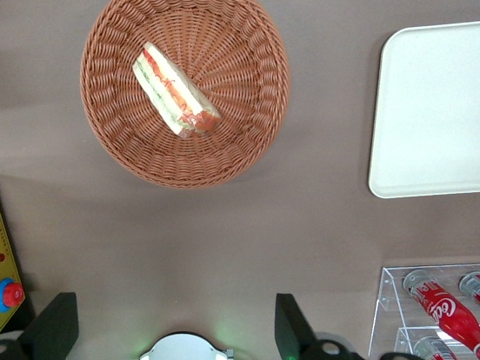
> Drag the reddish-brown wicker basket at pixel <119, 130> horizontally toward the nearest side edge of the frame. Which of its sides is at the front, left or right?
left
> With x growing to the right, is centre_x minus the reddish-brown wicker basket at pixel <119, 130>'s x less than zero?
no
